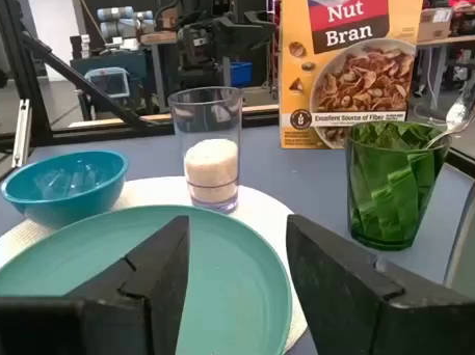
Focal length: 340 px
- Tell me whether the spoon is left or right of the end effector.
= right
- what is distance of the spoon to the camera
(in m) Digits only.
= 0.285
